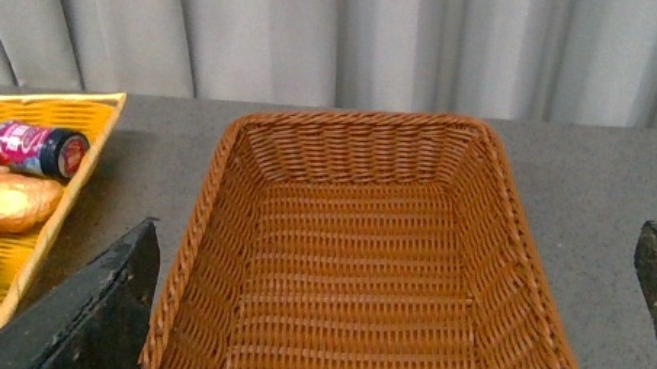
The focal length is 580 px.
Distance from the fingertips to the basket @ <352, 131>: 17 inches.
